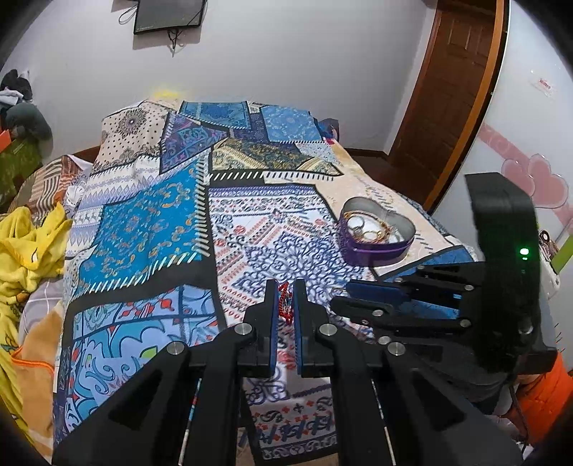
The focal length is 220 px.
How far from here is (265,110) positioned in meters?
0.735

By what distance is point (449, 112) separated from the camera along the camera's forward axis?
1276mm

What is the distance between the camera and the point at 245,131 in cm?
67.3

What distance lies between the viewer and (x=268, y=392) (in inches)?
4.71

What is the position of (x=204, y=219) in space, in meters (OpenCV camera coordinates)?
(-0.099, -0.013, 0.253)

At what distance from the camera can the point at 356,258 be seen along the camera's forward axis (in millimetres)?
232

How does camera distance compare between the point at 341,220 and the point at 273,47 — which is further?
the point at 273,47

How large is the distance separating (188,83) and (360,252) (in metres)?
1.411

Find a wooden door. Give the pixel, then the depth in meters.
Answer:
(451, 90), 1.171 meters

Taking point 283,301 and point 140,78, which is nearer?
point 283,301

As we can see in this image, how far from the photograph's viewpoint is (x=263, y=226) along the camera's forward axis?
27.5cm

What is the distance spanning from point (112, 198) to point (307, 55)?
58.33 inches

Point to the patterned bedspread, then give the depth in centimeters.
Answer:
[150, 229], 22.6 centimeters

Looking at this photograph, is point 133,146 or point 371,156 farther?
point 371,156

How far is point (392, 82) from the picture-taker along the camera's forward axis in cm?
151.4

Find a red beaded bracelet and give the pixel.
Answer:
(285, 303)

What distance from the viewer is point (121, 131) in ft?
1.367

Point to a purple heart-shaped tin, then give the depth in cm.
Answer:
(376, 229), 25.9 cm

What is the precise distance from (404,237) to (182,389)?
0.270 meters

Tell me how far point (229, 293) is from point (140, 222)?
7.37 inches

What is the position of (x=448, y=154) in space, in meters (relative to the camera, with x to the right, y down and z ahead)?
(1.355, -0.641, 1.404)
